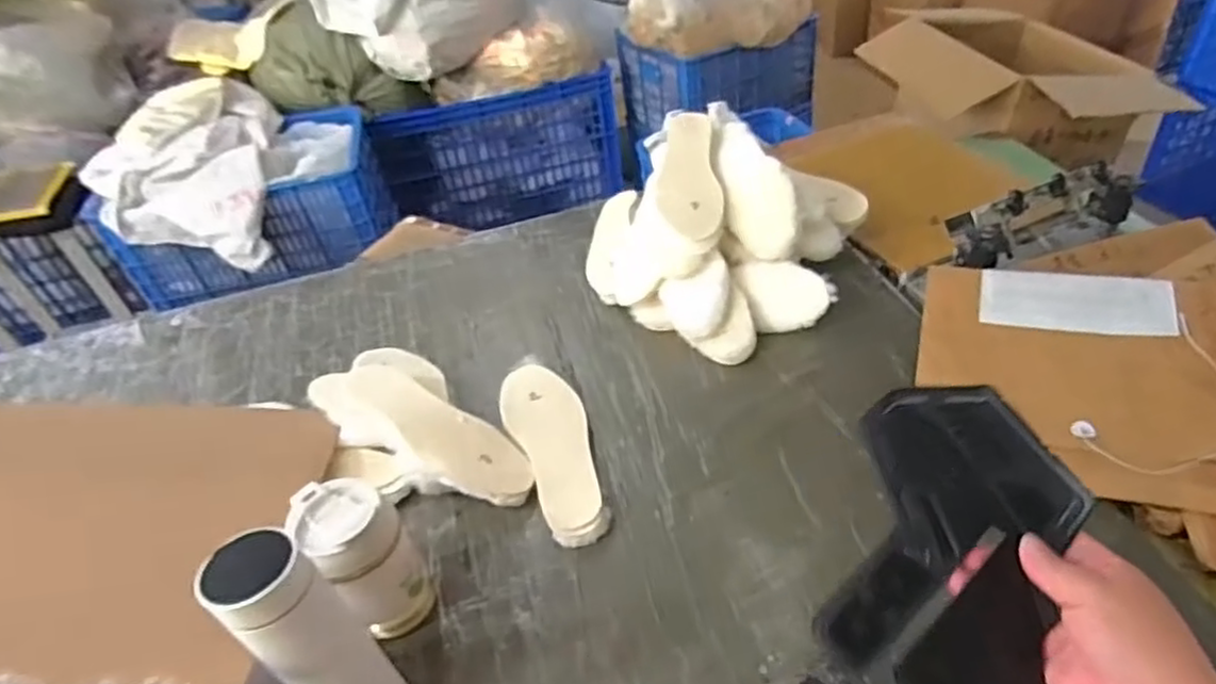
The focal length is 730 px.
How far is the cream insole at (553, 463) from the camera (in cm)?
84.6
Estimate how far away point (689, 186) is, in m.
0.991
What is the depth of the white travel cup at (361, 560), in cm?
67.4
